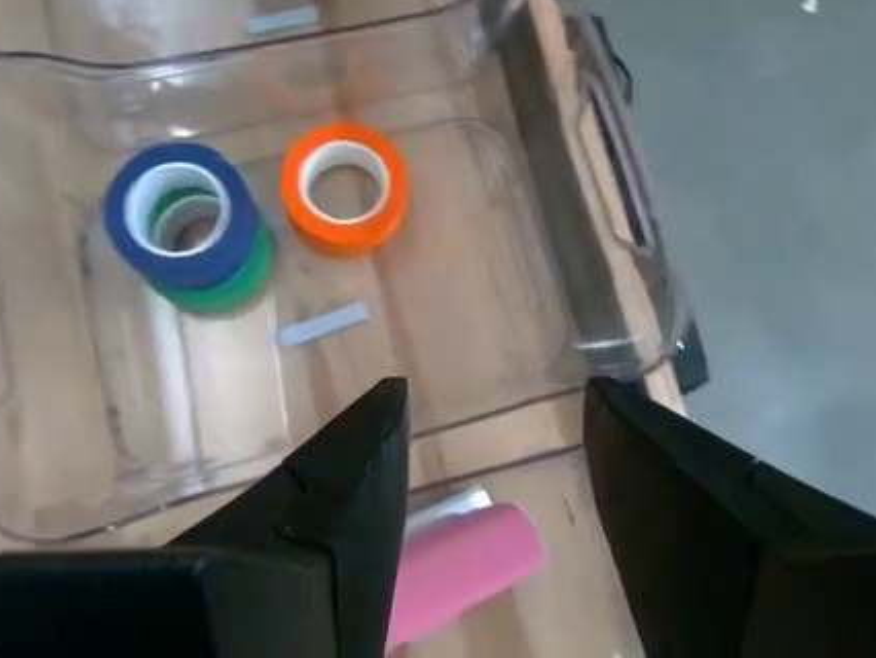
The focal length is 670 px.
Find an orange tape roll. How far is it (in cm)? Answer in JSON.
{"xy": [344, 144], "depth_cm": 32.9}
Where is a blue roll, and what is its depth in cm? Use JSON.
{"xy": [171, 167], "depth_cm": 29.0}
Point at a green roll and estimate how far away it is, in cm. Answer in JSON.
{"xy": [227, 297], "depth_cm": 31.8}
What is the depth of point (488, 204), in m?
0.359
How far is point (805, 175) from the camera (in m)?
1.316
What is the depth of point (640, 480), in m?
0.083
